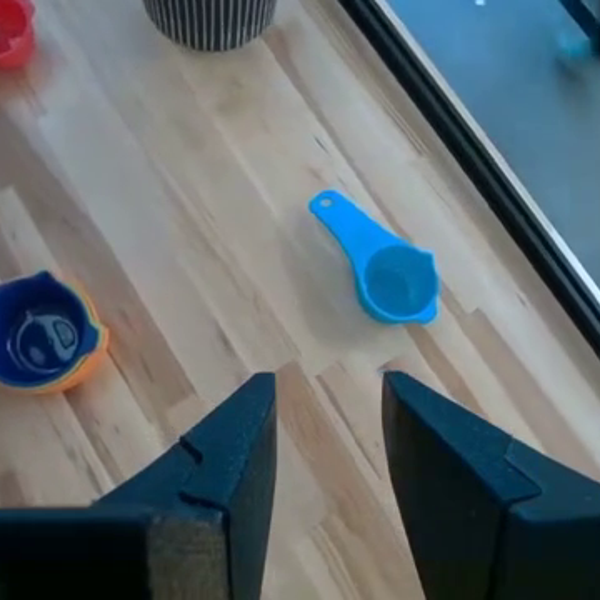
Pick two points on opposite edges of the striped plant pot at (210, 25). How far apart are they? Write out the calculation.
Physical size ≈ 10.2 cm
Edge pixels: (157, 25), (267, 25)
Size in pixels = 267 - 157 = 110 px
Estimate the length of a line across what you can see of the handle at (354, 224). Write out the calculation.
Physical size ≈ 6.7 cm
Edge pixels: (328, 191), (375, 250)
Size in pixels = √((375 - 328)² + (250 - 191)²) = 75 px
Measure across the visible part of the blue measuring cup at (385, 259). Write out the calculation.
Physical size ≈ 11.2 cm
Edge pixels: (356, 205), (419, 322)
Size in pixels = √((419 - 356)² + (322 - 205)²) = 133 px
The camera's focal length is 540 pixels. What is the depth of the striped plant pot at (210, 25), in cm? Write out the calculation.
Depth = focal length · physical size / size in pixels = 540 · 10.2 / 110 = 50.1 cm
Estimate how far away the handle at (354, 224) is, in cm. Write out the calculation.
Depth = focal length · physical size / size in pixels = 540 · 6.7 / 75 = 48.2 cm
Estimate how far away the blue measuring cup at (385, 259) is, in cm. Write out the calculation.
Depth = focal length · physical size / size in pixels = 540 · 11.2 / 133 = 45.5 cm
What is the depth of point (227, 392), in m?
0.437
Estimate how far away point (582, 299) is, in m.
0.487
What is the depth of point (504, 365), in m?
0.474
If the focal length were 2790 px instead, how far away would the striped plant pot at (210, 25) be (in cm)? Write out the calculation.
Depth = focal length · physical size / size in pixels = 2790 · 10.2 / 110 = 258.7 cm
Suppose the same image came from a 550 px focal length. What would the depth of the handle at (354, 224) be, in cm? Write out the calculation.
Depth = focal length · physical size / size in pixels = 550 · 6.7 / 75 = 49.1 cm
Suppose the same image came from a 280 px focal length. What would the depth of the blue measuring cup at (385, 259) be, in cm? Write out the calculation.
Depth = focal length · physical size / size in pixels = 280 · 11.2 / 133 = 23.6 cm
